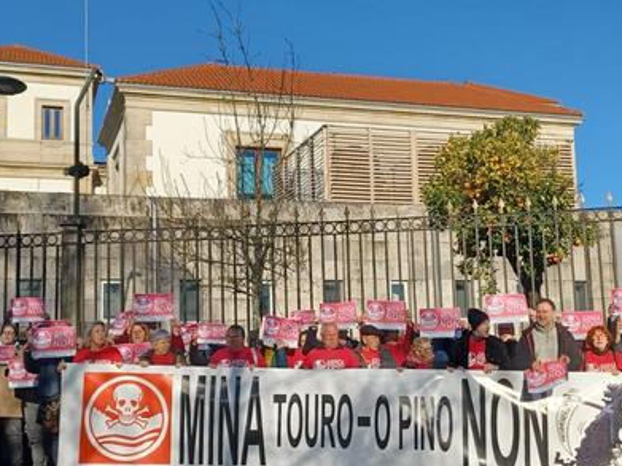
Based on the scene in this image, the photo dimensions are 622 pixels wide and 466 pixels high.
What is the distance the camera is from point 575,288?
14701 millimetres

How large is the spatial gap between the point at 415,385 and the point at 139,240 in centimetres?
500

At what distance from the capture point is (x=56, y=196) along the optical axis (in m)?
16.7

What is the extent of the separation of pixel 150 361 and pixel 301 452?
209 centimetres

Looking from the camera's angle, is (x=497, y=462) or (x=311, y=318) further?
(x=311, y=318)

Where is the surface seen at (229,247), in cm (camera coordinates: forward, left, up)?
(1445, 141, -25)

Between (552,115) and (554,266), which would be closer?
(554,266)

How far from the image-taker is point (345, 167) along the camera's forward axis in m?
31.6

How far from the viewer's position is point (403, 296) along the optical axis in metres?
14.4

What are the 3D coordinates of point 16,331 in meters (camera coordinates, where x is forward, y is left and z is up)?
(10.36, 3.64, -1.22)

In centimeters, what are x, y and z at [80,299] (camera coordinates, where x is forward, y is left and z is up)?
(1130, 312, -91)

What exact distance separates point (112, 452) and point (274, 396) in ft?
5.65

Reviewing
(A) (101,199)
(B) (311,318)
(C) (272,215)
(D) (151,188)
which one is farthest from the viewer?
(D) (151,188)

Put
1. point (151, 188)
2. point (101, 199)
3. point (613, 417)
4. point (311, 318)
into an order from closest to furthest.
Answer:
point (613, 417) → point (311, 318) → point (101, 199) → point (151, 188)

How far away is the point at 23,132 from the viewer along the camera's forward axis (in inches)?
1572

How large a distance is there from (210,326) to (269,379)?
2506 mm

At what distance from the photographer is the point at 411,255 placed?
11.4m

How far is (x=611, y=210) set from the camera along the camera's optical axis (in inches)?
411

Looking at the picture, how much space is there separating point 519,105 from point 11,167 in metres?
23.5

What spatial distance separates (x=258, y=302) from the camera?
1228cm

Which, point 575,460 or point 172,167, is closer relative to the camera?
point 575,460

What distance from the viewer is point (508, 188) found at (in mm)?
18652

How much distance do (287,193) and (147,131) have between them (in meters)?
10.8
